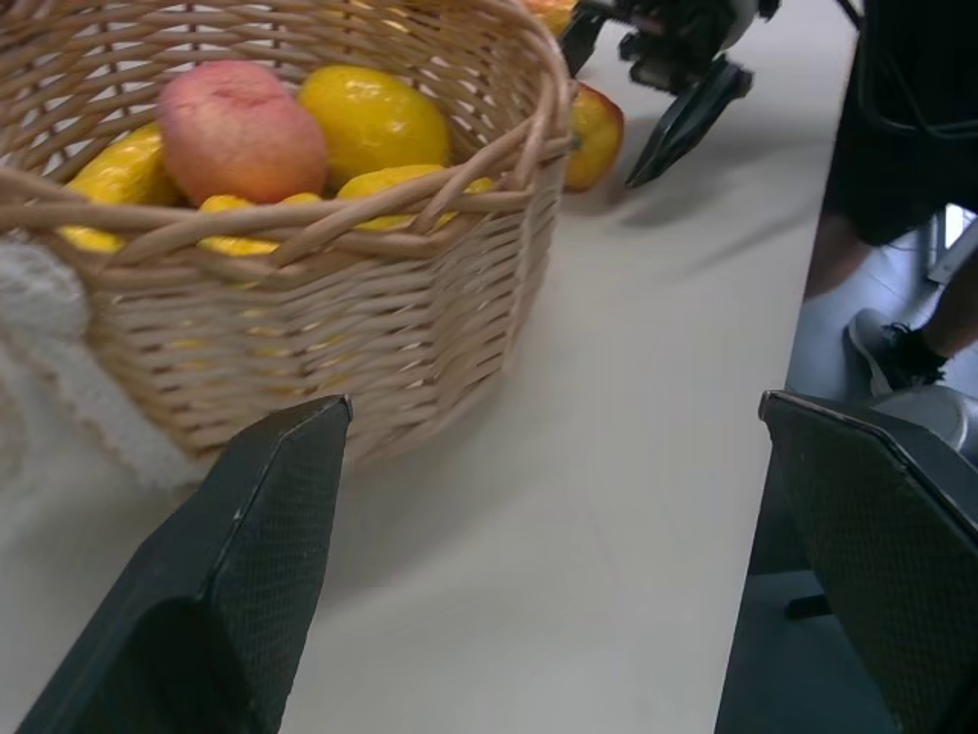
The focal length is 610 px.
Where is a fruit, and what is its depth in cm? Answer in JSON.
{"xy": [239, 138], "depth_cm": 22.0}
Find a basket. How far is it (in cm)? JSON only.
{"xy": [402, 320], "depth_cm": 15.3}
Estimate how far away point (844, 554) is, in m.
0.079
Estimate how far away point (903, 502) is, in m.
0.068
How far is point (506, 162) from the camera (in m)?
0.145
